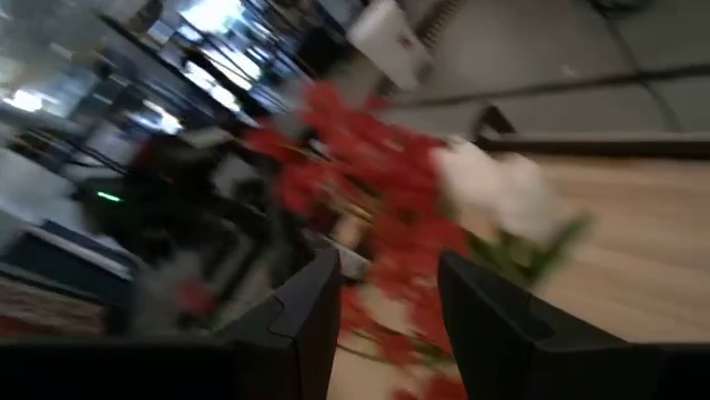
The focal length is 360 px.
1. Drawing a vertical divider line midway between the red flowers near 355,167 and the white tulip near 500,190, which side of it is the white tulip near 500,190 on, left or right? Answer in JSON.
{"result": "right"}
2. Suppose the red flowers near 355,167 got nudged directly toward the white tulip near 500,190. Would it move to the right or left in the image? Answer in JSON.
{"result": "right"}
